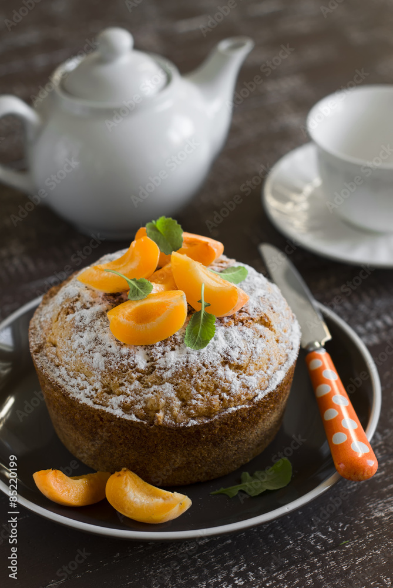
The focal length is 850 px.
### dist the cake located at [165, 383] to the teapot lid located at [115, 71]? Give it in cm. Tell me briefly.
It comes to 28.0 centimetres.

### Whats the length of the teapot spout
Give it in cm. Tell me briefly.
It's about 9.7 centimetres long.

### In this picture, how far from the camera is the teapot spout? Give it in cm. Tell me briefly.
Roughly 69.7 centimetres.

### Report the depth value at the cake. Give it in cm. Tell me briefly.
It's roughly 46.8 centimetres from the lens.

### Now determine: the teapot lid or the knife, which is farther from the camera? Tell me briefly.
Farther: the teapot lid

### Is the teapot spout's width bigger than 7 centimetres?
no

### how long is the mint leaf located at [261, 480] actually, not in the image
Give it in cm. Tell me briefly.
It comes to about 4.8 centimetres.

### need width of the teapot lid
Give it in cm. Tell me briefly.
I'd say 7.4 centimetres.

